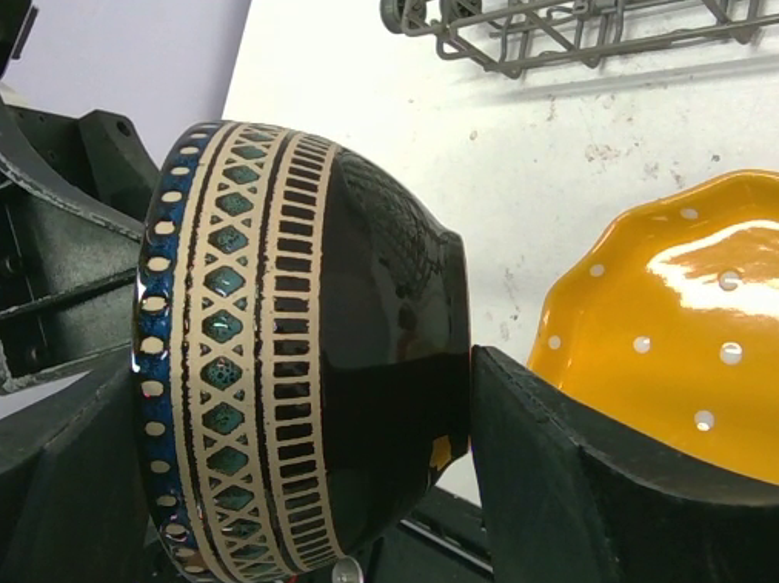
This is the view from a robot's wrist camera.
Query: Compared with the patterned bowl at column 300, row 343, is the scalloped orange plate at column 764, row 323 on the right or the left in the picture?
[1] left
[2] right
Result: 2
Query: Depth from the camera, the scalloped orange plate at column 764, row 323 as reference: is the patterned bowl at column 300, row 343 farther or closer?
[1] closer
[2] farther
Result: 1
